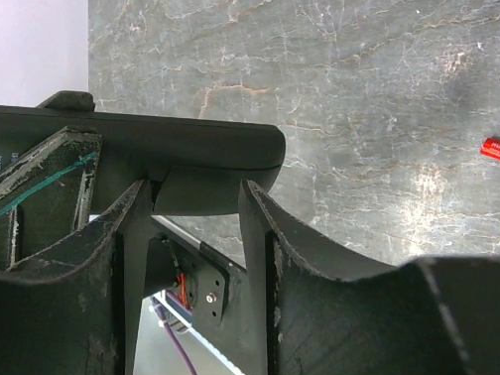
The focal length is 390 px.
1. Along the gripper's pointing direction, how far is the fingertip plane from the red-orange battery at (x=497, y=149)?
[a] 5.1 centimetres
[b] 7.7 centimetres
[a]
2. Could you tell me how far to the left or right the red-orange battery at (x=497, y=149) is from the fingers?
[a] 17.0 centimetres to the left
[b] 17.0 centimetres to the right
[b]
